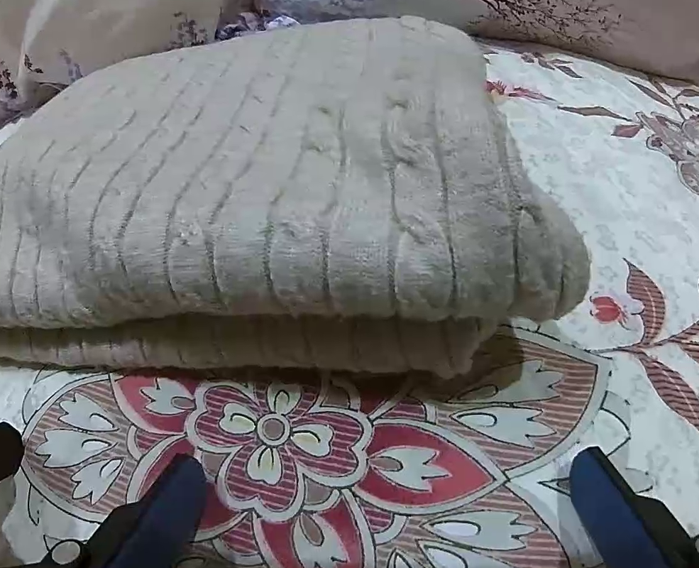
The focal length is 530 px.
<question>Tell me the distance between the surface at 223,134 and the surface at 455,149.</question>
<answer>Approximately 64mm.</answer>
<question>Depth to the surface at 301,437, please.</question>
<answer>Approximately 128mm.</answer>
<question>Can you tell if the surface at 455,149 is closer to the camera than the surface at 31,206?</question>
<answer>Yep.</answer>
<question>Report the depth value at the surface at 346,372.</question>
<answer>Approximately 140mm.</answer>
<question>How much distance separates the camera from the surface at 533,345?</question>
<answer>Approximately 145mm.</answer>
<question>Order the surface at 427,178 and the surface at 223,134 by distance to the camera: which is closest?</question>
<answer>The surface at 427,178.</answer>
<question>Find the distance between the surface at 31,206 and the surface at 533,345.</question>
<answer>Approximately 156mm.</answer>
